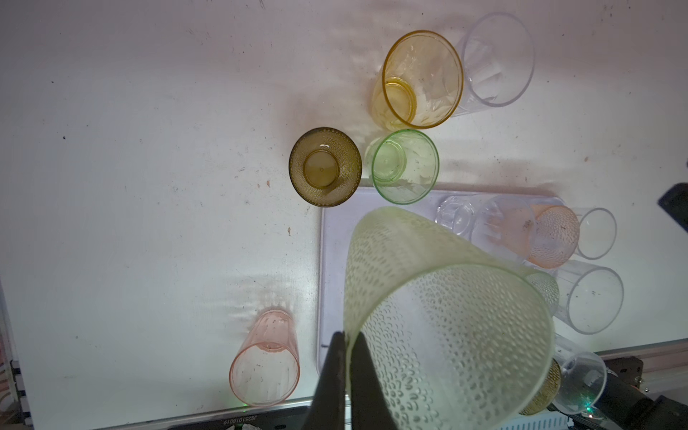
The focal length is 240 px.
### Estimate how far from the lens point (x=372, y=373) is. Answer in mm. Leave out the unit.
72

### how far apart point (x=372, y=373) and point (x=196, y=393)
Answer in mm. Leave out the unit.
378

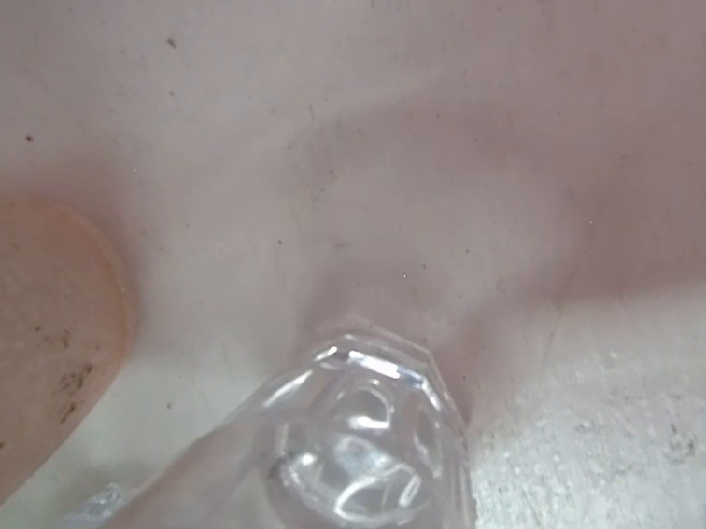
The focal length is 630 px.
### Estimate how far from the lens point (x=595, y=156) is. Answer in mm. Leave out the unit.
119

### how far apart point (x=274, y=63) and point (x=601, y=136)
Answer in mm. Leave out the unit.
72

